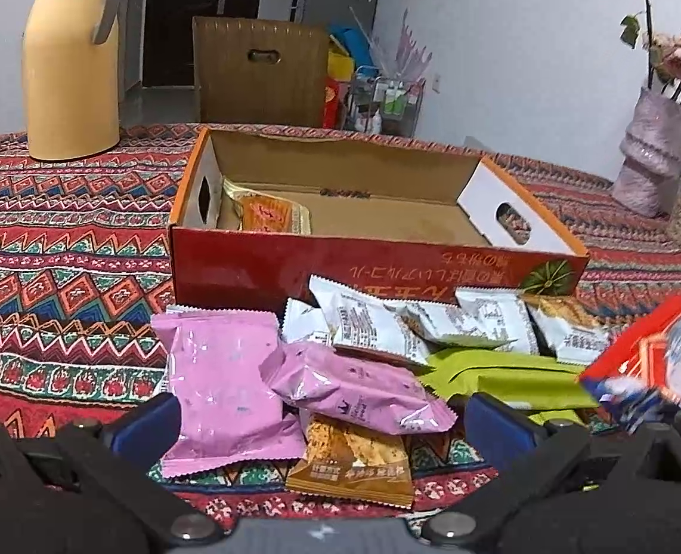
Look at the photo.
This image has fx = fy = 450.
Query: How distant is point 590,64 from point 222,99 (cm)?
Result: 101.2 cm
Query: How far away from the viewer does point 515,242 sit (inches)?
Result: 16.9 in
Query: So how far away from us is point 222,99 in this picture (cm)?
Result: 109.6 cm
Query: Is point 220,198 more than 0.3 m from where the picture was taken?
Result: Yes
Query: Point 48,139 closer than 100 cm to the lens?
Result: Yes
